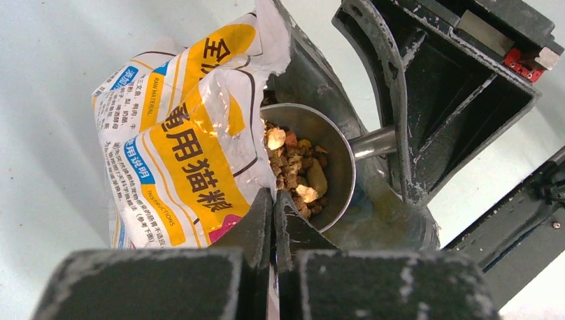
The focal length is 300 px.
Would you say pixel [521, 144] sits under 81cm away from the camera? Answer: Yes
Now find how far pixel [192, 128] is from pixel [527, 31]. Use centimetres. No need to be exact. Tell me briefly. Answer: The Euclidean distance from pixel [527, 31] to pixel [192, 128] measures 16cm.
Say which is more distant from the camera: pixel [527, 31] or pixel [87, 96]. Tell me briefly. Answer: From the camera's viewpoint, the farther of pixel [527, 31] and pixel [87, 96] is pixel [87, 96].
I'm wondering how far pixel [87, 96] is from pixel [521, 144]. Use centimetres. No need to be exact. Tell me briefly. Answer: distance from pixel [521, 144] to pixel [87, 96] is roughly 63cm
